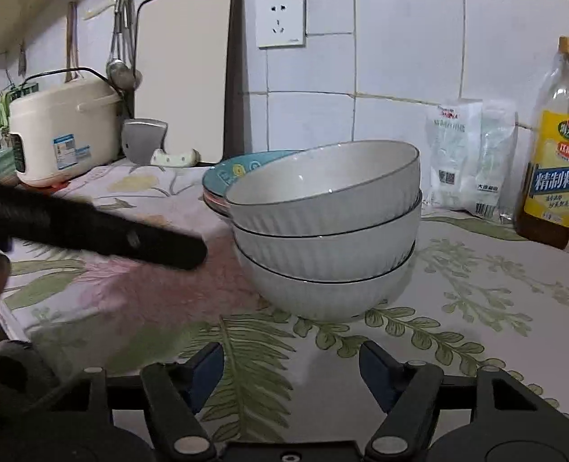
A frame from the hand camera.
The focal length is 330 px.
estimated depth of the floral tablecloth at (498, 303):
23.0 cm
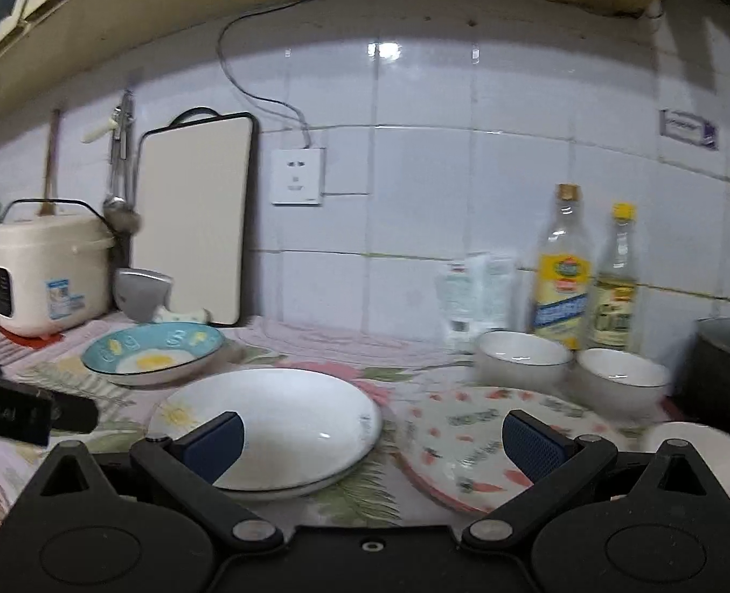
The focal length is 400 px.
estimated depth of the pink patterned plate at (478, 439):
34.4 cm
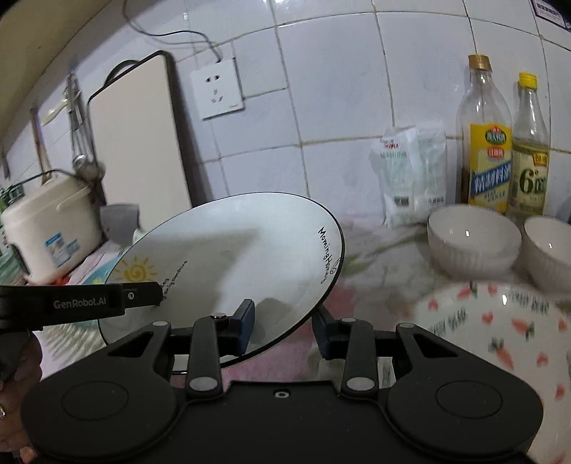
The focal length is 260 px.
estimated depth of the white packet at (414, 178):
33.7 cm
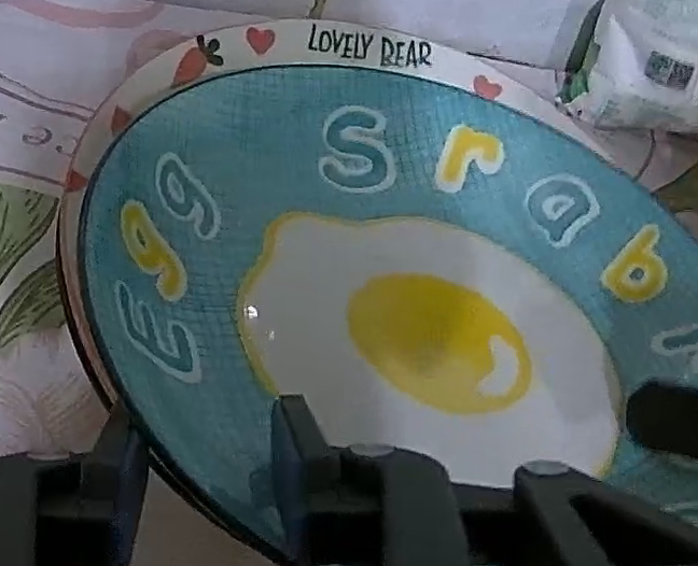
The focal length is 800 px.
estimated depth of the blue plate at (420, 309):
21.7 cm
